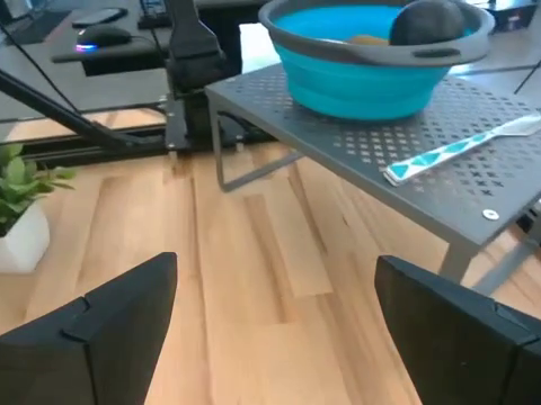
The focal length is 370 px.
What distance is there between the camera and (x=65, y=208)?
1.591ft

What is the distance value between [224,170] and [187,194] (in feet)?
0.239

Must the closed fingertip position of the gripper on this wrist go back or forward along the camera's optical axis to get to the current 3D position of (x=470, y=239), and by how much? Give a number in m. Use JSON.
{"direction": "forward", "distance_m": 0.123}

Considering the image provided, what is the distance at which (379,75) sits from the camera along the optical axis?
277 mm

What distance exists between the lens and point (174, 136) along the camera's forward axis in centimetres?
58.0

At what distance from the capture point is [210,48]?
1.675 ft

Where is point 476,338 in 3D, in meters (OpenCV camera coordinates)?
(0.038, 0.025, 0.070)

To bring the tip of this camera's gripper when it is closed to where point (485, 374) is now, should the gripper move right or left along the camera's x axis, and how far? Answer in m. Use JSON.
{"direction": "right", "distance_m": 0.035}

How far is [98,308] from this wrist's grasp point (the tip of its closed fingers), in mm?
56

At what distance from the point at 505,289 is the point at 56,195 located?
0.569 meters

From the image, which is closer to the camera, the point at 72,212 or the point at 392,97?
the point at 392,97

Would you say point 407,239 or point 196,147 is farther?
point 196,147

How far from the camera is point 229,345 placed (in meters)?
0.338

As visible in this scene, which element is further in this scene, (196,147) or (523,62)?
(523,62)

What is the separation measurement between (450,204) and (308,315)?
17.7cm

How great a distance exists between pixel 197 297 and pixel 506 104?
359mm

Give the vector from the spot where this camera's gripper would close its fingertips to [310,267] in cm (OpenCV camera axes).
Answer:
(3.9, 5.3, 30.0)

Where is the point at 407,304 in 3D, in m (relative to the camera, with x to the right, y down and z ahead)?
(0.034, 0.025, 0.092)

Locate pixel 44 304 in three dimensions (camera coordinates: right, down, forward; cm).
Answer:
(-23.8, 10.8, 37.0)

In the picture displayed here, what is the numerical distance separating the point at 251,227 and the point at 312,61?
9.03 inches

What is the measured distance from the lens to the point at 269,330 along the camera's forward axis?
0.350 meters

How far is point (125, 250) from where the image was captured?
16.85 inches

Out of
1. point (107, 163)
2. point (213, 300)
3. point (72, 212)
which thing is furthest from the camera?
point (107, 163)

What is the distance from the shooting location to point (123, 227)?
456 mm

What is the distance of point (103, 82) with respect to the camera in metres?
0.838

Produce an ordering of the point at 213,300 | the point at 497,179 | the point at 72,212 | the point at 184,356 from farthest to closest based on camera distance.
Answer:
the point at 72,212 → the point at 213,300 → the point at 184,356 → the point at 497,179

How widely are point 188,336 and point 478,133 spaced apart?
317 mm
